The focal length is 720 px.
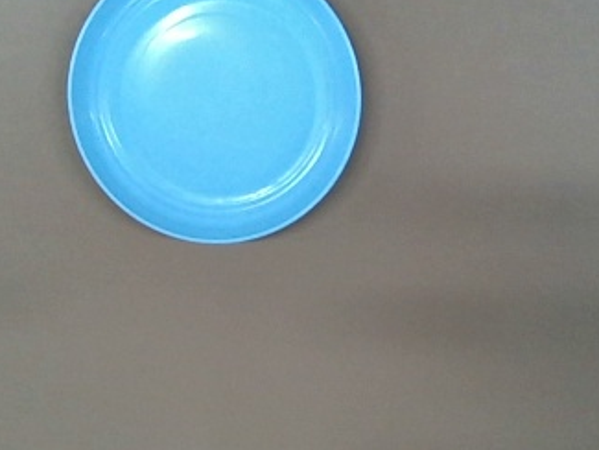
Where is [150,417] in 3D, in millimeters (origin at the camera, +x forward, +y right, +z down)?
(570, -120, 154)

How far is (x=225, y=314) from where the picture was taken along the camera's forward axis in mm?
549

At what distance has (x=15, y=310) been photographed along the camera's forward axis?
1.791 feet

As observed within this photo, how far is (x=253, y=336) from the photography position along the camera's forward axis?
0.554m

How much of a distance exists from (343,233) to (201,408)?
18.2 cm

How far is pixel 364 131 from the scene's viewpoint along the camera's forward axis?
517 millimetres

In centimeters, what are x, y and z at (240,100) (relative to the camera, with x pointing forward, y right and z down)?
(50.5, -4.2, -8.8)

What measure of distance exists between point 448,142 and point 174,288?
23.2 centimetres

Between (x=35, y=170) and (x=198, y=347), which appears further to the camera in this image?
(x=198, y=347)

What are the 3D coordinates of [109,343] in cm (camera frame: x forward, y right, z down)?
(55.4, -14.8, 9.3)

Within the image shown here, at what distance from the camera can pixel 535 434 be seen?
578mm

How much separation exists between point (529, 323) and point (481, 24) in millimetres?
229

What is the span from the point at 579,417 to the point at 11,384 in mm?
454

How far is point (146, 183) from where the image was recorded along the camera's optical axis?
20.26 inches

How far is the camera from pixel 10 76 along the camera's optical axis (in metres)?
0.503

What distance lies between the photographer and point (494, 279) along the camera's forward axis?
545 millimetres

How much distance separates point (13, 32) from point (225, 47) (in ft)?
0.492

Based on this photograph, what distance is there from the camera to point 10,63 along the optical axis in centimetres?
50.1

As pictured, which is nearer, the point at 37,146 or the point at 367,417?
the point at 37,146

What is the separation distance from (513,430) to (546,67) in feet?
0.939

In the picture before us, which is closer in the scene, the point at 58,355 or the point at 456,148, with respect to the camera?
the point at 456,148
